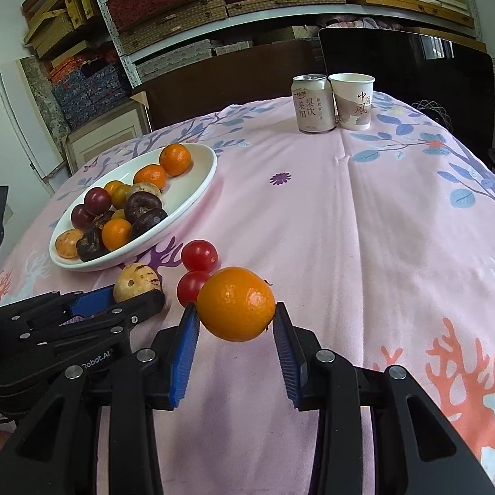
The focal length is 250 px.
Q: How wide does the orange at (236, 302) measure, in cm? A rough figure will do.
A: 3 cm.
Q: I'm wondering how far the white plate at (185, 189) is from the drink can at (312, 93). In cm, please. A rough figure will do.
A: 23 cm.
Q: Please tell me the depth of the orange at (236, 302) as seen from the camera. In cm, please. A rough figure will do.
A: 11 cm.
